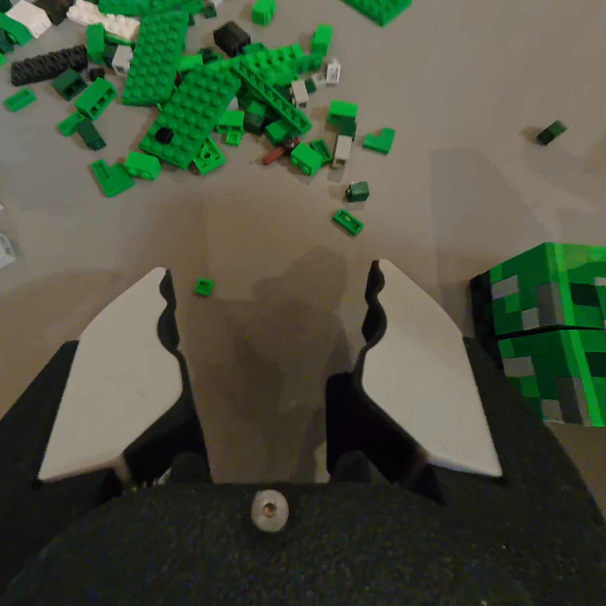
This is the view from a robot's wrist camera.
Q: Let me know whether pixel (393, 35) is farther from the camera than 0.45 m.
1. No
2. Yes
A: 1. No
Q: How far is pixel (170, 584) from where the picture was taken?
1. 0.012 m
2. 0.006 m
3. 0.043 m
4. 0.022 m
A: 3. 0.043 m
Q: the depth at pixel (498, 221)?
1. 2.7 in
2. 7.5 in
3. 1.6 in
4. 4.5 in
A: 2. 7.5 in
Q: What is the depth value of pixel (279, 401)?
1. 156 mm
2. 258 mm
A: 1. 156 mm
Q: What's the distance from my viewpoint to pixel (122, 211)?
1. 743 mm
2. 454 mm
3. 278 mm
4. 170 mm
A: 4. 170 mm
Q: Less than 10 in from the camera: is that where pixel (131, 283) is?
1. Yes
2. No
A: 1. Yes
